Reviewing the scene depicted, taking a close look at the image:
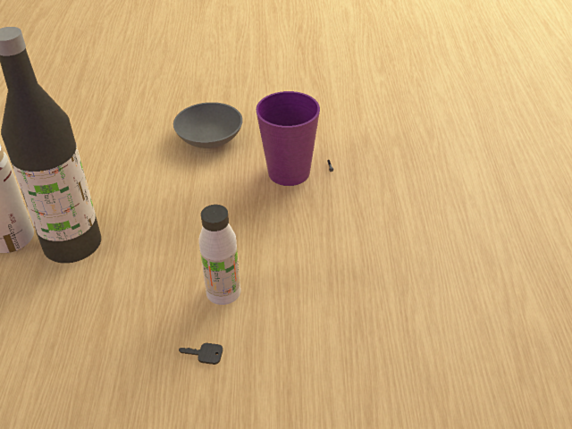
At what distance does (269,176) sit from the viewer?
3.309 feet

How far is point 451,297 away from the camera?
2.755 feet

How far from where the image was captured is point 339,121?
1110 millimetres

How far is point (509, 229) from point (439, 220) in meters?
0.092

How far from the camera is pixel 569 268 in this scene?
2.856ft

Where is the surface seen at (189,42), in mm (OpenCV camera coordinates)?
(-181, -321, 1307)

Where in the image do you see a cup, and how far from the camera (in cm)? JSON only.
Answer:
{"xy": [288, 141], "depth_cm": 93.1}

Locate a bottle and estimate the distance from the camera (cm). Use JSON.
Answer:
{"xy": [46, 159], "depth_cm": 78.3}

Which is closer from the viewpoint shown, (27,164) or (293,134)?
(27,164)

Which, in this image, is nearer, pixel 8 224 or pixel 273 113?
pixel 8 224

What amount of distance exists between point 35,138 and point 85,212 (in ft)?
0.426

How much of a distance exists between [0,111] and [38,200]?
1.325ft

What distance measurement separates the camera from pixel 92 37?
1.326m

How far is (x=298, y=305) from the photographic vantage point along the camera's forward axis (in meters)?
0.835

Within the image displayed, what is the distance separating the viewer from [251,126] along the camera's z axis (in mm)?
1105

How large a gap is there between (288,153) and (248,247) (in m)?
0.141

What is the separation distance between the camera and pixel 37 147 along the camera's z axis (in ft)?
2.524

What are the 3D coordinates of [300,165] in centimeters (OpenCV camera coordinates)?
(2.0, -6.8, 97.1)

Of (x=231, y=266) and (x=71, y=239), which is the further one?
(x=71, y=239)
